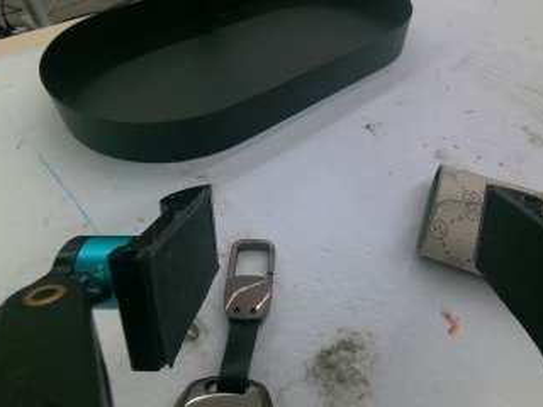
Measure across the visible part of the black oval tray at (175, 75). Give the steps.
Real size ≈ 20.7 cm
Opposite edges: (43, 80), (355, 80)
Size in pixels = 355 - 43 = 312 px
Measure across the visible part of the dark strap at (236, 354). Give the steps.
Real size ≈ 1.1 cm
Opposite edges: (224, 353), (251, 357)
Size in pixels = √((251 - 224)² + (357 - 353)²) = 27 px
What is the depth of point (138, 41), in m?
0.289
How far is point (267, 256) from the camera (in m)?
0.185
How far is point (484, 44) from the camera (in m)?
0.350
